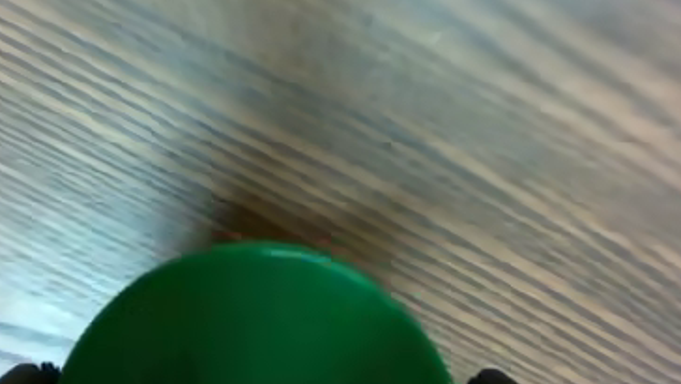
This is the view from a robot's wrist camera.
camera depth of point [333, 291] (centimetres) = 10
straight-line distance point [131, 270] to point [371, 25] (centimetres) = 9
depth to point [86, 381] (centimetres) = 9
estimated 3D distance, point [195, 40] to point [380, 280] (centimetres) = 8
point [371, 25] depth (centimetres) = 15
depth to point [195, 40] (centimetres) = 15
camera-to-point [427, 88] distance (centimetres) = 16
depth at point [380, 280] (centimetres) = 17
